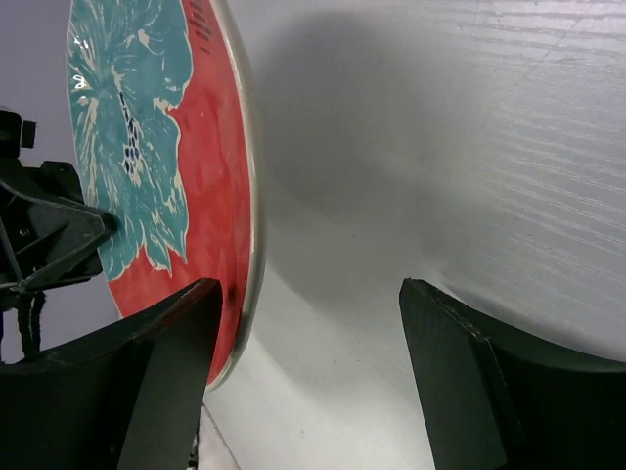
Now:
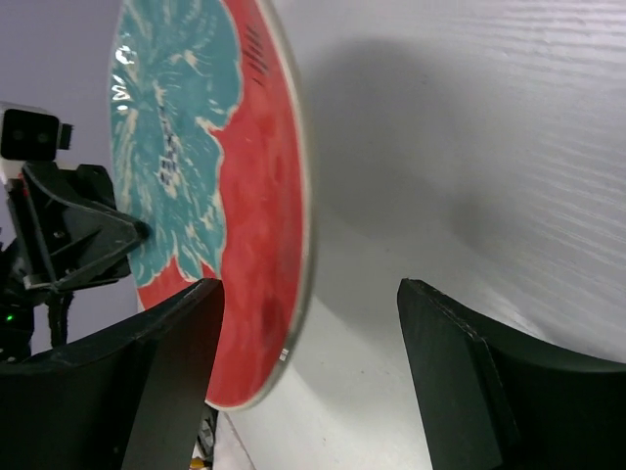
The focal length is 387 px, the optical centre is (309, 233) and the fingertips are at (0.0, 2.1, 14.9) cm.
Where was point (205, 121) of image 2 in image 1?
[162, 102]
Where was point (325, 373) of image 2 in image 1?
[299, 362]
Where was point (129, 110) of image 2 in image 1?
[90, 99]
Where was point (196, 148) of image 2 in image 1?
[155, 130]
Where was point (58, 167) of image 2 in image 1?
[22, 165]
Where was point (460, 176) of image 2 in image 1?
[419, 157]
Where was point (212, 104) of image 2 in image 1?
[167, 82]
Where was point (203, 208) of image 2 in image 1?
[167, 191]
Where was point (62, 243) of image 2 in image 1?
[27, 240]
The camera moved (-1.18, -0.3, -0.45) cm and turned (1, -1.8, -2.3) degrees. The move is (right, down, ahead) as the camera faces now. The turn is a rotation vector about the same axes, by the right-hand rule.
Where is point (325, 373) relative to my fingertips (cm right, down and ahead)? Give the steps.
Match in image 1: (299, 362)
Lens distortion: small
Corrected for the turn = (299, 362) rotated by (-1, 1.8, 2.3) degrees = (306, 369)
Parallax in x = 306 - 325 = -19 px
Pixels from centre = 306 - 309 = -3 px
Depth = (focal length × move right - pixels from centre × move ahead) / parallax = (387 × (-1.18) - (-3) × (-0.45)) / (-19) = (-456.66 - 1.35) / (-19) = -458.01 / (-19) = 24.1 cm
Right of the camera = (x - centre x) × depth / focal length = (325 - 309) × 24.1 / 387 = 1.0 cm
Down from the camera = (y - centre y) × depth / focal length = (373 - 233) × 24.1 / 387 = 8.7 cm
From the fingertips = (right, down, depth) - fingertips = (1.0, 8.7, 24.1) - (0.0, 2.1, 14.9) = (1.0, 6.6, 9.2) cm
Is that point where the fingertips would close? no
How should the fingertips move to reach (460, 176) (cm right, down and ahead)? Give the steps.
Match in image 1: (419, 157)
Lens distortion: small
Corrected for the turn = (419, 157) rotated by (-1, 1.8, 2.3) degrees = (435, 168)
Parallax in x = 435 - 460 = -25 px
Pixels from centre = 435 - 309 = 126 px
Depth = (focal length × move right - pixels from centre × move ahead) / parallax = (387 × (-1.18) - 126 × (-0.45)) / (-25) = (-456.66 - (-56.7)) / (-25) = -399.96 / (-25) = 16.0 cm
Right of the camera = (x - centre x) × depth / focal length = (460 - 309) × 16.0 / 387 = 6.2 cm
Down from the camera = (y - centre y) × depth / focal length = (176 - 233) × 16.0 / 387 = -2.4 cm
From the fingertips = (right, down, depth) - fingertips = (6.2, -2.4, 16.0) - (0.0, 2.1, 14.9) = (6.2, -4.5, 1.1) cm
Is that point where the fingertips would close? no
